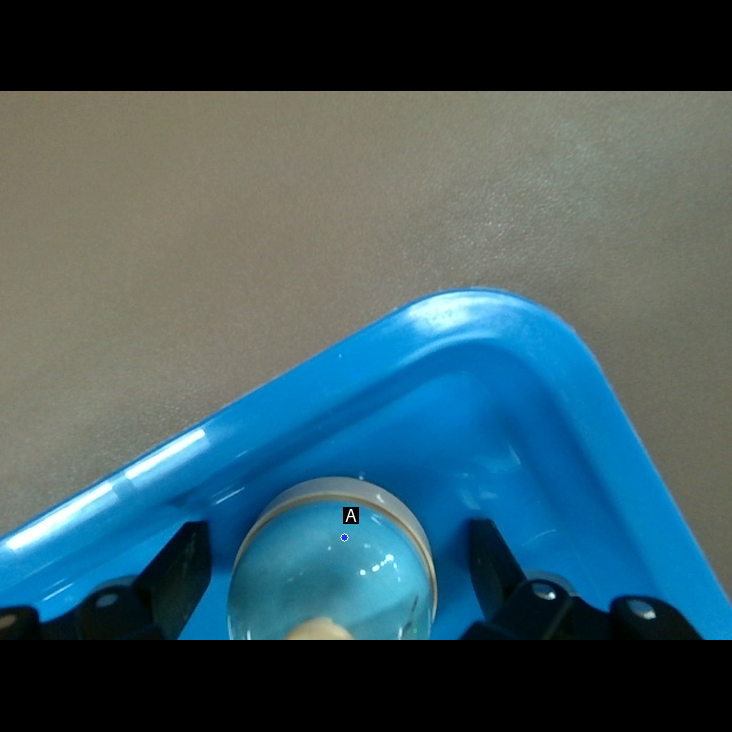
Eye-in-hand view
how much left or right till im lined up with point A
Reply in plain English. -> 0.4 cm to the right, approximately.
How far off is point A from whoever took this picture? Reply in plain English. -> The camera is 11.6 cm from point A.
